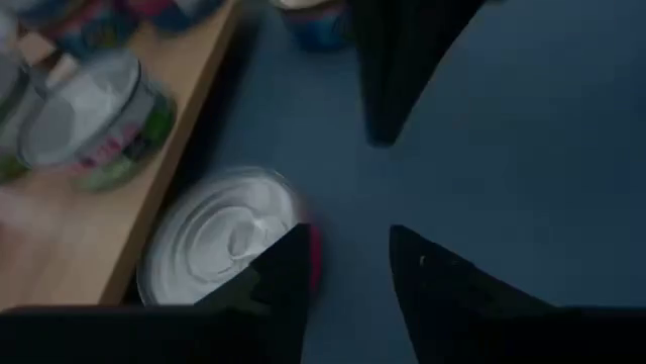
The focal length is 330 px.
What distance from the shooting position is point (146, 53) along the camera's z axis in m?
0.260

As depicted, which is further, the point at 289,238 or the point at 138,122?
the point at 138,122

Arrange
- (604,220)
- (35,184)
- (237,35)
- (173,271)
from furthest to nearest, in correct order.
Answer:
(237,35)
(35,184)
(173,271)
(604,220)

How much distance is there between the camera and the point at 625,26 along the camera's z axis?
17.7 cm

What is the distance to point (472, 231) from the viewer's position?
154 mm

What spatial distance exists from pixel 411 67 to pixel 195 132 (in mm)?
196

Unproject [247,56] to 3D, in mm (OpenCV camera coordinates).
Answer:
(-69, -115, 290)

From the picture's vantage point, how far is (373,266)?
0.162m

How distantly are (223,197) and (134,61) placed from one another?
9.5 centimetres

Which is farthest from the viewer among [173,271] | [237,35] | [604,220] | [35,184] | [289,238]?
[237,35]

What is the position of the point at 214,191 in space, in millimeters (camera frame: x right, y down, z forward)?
(-60, 4, 177)

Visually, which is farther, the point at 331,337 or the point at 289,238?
the point at 331,337

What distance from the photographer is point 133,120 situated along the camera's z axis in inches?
6.87

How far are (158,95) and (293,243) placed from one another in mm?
151

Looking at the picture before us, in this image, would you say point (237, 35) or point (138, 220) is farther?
point (237, 35)

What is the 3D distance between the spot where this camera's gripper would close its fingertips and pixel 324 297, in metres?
0.065

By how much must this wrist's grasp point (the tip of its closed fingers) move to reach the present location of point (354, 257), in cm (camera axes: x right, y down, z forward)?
(0.5, 1.8, 5.8)

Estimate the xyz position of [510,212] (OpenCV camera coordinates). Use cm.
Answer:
(8.7, 1.3, 15.2)

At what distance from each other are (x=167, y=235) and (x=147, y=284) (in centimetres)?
2.6

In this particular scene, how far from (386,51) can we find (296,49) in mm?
165

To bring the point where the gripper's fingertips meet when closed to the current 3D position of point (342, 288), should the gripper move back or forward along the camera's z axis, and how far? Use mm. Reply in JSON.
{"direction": "forward", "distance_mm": 52}

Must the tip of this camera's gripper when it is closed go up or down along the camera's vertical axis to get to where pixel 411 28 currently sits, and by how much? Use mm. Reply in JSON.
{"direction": "up", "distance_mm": 75}

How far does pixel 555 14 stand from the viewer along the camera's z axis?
197 millimetres

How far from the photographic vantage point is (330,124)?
217mm

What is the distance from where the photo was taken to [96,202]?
18.9 centimetres

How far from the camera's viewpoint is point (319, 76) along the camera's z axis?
0.243 metres

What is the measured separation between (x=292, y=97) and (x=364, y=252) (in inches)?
5.22
